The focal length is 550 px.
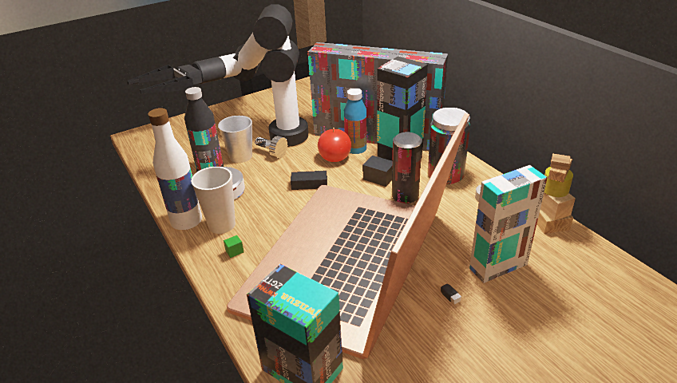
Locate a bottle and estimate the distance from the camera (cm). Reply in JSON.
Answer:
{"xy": [355, 121], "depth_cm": 115.8}

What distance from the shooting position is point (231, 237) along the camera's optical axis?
0.958 meters

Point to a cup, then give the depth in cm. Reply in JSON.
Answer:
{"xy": [237, 139], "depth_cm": 115.3}

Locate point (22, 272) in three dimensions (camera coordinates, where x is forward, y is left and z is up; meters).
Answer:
(2.222, 1.282, -0.329)

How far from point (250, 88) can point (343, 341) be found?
216.6 cm

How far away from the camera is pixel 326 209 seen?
1.034 meters

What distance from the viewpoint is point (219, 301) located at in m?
0.875

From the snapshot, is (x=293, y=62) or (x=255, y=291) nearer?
(x=255, y=291)

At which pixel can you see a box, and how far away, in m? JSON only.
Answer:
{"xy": [400, 102], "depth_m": 1.054}

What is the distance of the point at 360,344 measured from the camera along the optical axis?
2.565ft

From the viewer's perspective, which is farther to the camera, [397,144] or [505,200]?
[397,144]

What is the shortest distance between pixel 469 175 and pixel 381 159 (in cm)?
18.4

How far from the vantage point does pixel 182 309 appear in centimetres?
202.8

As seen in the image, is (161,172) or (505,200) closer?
(505,200)

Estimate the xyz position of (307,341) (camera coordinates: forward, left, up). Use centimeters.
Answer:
(64.5, 3.6, -17.7)

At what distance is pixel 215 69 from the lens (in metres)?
1.314

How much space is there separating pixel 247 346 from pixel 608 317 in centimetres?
53.8

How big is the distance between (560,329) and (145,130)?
1.017 m

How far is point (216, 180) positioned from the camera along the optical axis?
3.293 feet

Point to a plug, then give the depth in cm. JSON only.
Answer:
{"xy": [450, 294], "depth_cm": 84.8}

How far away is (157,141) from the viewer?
3.038 feet
